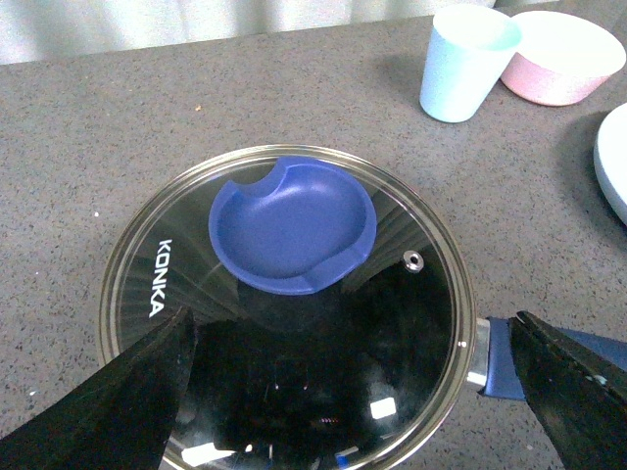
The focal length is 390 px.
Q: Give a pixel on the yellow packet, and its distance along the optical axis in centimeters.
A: I can't tell, because I don't see any yellow packet.
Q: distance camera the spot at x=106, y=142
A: Estimated at 34.3 cm.
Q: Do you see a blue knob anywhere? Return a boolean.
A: True
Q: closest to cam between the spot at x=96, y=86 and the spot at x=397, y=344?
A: The spot at x=397, y=344 is nearer the lens.
